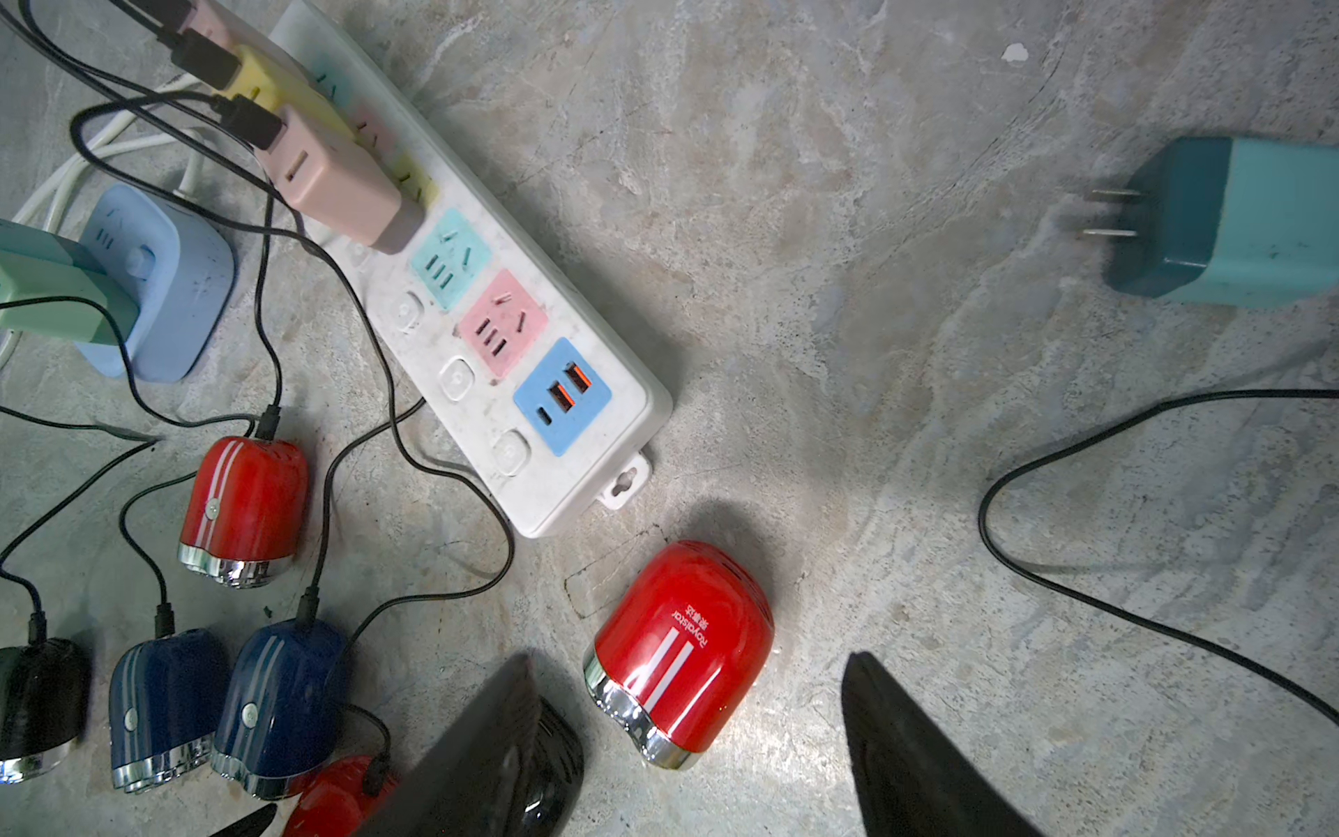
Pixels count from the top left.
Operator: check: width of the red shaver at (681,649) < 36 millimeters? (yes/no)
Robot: No
